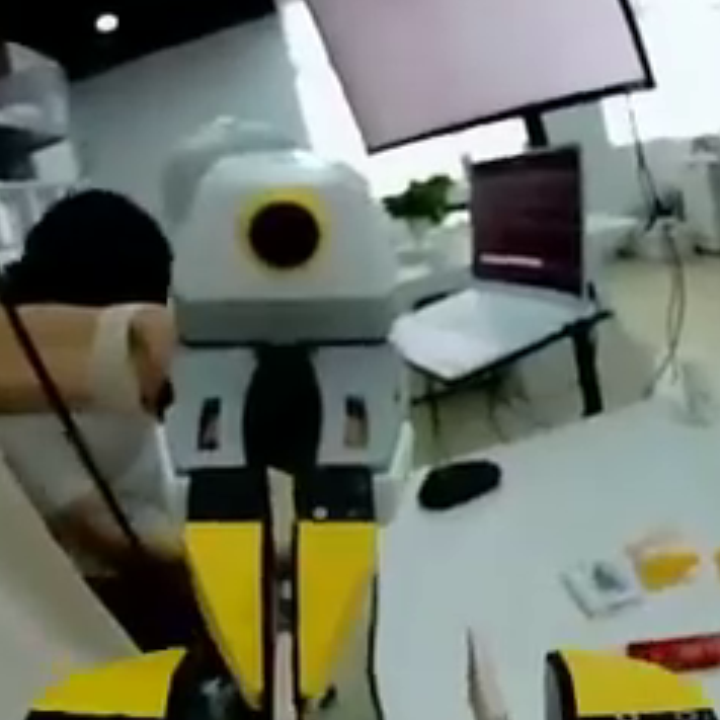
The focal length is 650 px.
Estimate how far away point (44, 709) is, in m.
0.078
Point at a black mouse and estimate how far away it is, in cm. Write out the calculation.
Position in the image: (454, 484)
Edge pixels: (420, 493), (499, 473)
Span in the image = sqrt((499 - 420)^2 + (493 - 473)^2) = 81 px
True span ≈ 9.5 cm
Distance = focal length * true span / span in the image = 650 * 9.5 / 81 = 76.2 cm
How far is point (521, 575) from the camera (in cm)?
56.1
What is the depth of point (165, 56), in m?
4.349
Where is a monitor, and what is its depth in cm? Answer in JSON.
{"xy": [478, 13], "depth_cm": 80.7}
